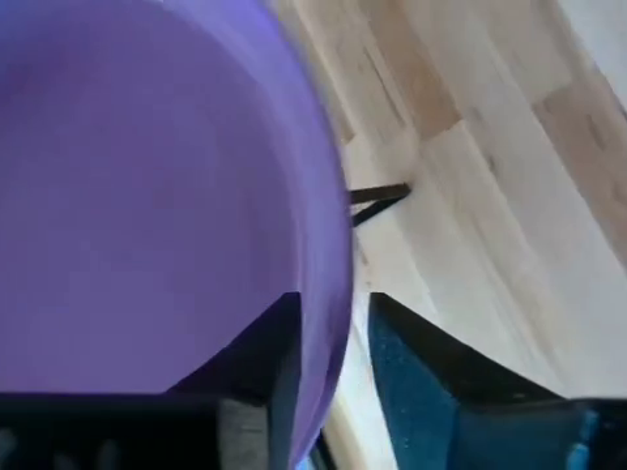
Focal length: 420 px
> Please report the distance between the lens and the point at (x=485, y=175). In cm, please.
The depth is 32.8 centimetres.
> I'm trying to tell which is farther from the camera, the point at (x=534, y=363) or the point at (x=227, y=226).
The point at (x=534, y=363), by depth.
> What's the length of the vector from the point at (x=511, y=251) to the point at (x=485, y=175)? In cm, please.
About 6.1 centimetres.
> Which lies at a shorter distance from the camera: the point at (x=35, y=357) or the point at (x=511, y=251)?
The nearer one is the point at (x=35, y=357).
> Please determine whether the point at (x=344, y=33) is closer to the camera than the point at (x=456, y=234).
No.
